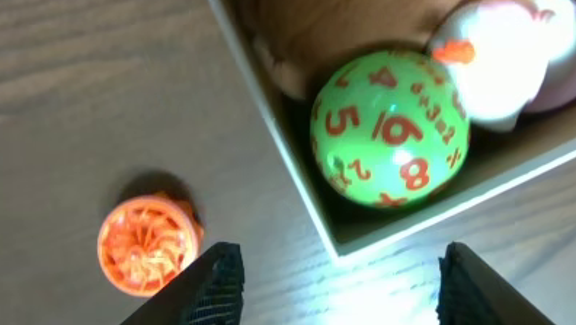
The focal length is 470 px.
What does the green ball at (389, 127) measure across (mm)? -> approximately 60mm
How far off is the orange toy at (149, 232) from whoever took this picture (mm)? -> approximately 245mm
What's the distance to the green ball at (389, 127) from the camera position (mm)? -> approximately 173mm
